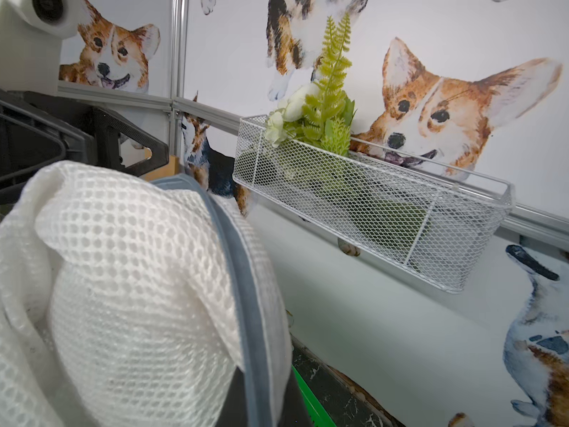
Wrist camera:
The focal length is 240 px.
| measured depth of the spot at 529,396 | 15.3in |
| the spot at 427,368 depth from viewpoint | 18.2in |
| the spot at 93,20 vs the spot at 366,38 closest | the spot at 366,38 |
